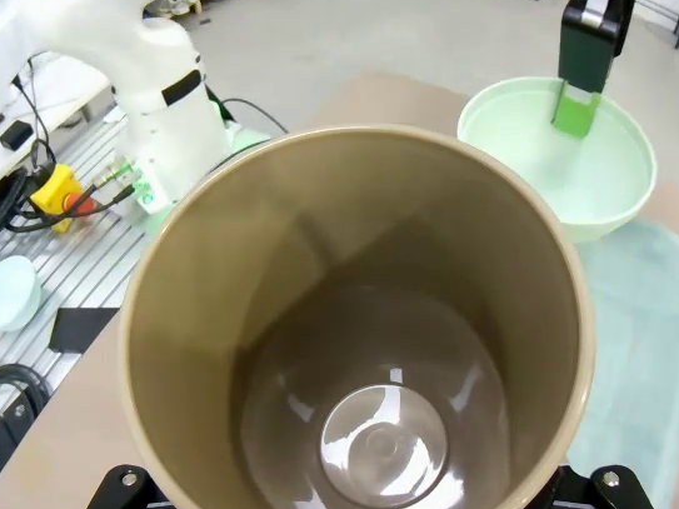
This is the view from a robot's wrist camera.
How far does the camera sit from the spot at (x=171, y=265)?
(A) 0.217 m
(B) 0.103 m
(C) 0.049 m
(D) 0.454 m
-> B
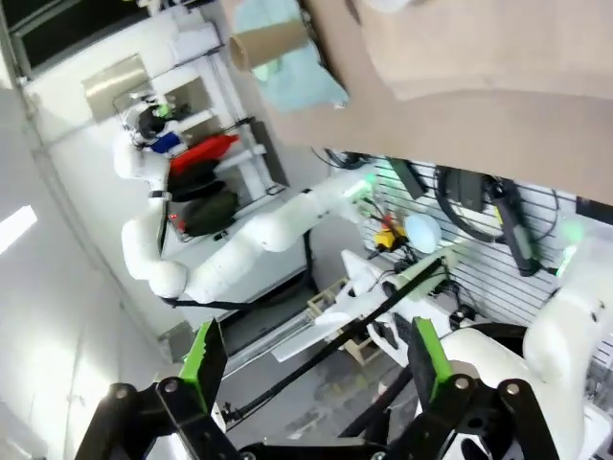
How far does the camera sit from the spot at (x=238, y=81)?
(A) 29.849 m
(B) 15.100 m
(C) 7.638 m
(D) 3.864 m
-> D
